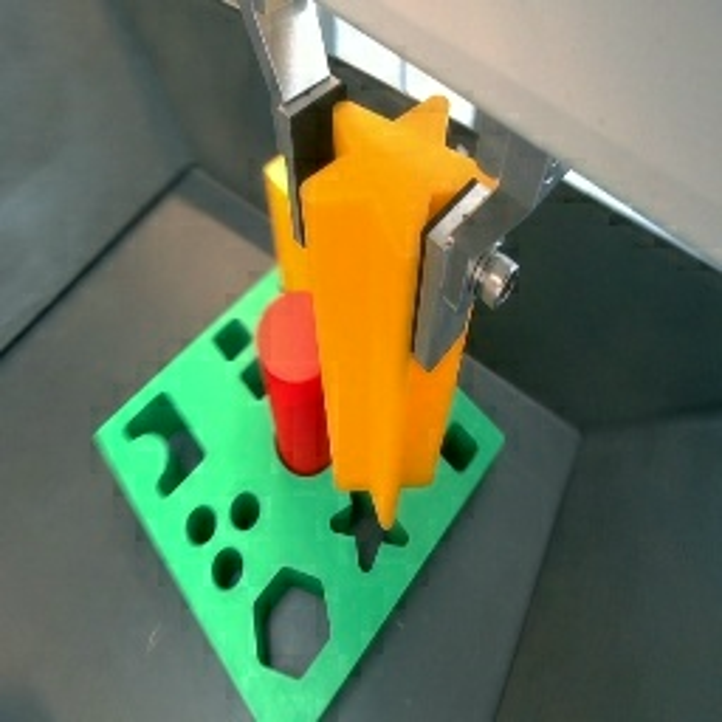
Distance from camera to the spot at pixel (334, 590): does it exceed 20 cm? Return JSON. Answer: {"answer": true}
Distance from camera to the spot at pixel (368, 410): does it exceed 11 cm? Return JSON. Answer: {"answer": true}
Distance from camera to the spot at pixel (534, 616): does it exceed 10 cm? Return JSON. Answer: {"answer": true}
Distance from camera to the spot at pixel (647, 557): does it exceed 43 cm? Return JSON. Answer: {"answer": false}
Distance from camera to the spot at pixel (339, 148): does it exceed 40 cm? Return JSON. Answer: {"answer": false}
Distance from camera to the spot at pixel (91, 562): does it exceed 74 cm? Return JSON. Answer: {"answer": false}
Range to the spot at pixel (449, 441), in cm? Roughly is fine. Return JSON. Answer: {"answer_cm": 37}
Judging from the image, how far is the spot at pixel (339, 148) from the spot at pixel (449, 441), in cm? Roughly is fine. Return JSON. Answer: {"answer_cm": 26}
